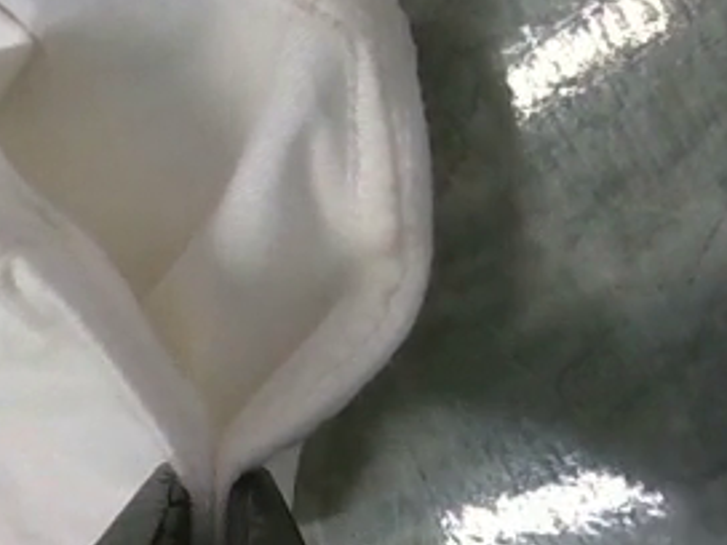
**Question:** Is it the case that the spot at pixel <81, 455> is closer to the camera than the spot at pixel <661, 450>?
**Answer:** no

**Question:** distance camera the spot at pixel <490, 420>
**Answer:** 0.152 m

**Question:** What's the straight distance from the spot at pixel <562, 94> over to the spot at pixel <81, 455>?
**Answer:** 0.118 m

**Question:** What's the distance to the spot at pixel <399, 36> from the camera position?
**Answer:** 0.141 m

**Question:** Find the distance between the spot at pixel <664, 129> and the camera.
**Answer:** 0.127 m

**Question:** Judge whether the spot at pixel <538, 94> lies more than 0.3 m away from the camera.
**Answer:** no

